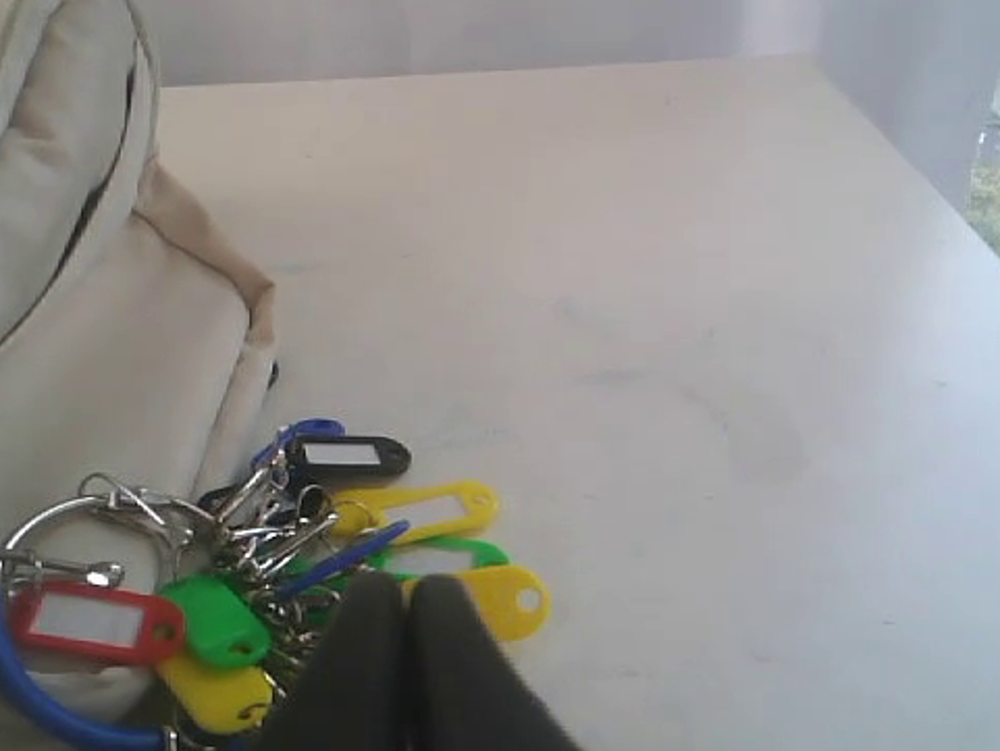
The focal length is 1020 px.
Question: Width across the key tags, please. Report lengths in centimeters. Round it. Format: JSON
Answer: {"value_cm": 2}

